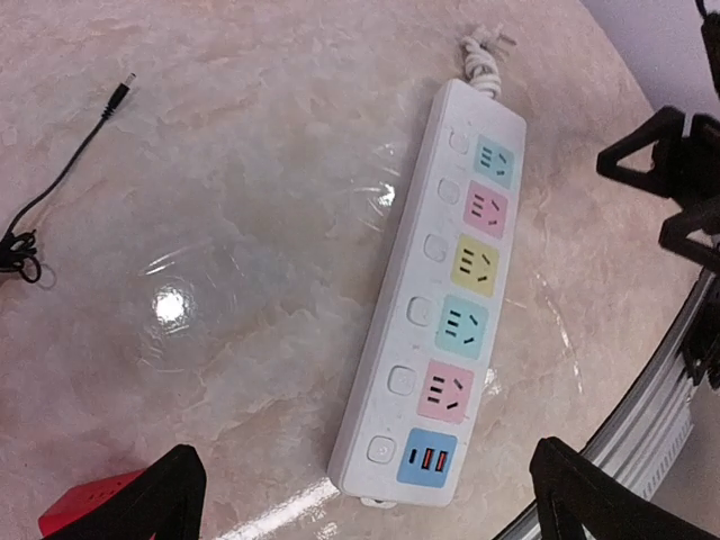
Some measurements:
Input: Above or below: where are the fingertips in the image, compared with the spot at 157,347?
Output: below
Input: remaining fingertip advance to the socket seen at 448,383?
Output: 11.4 cm
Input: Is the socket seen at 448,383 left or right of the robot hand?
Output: right
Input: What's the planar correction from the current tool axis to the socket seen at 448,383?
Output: right 5.2 cm / down 7.4 cm
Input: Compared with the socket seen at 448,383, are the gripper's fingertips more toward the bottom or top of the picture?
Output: bottom
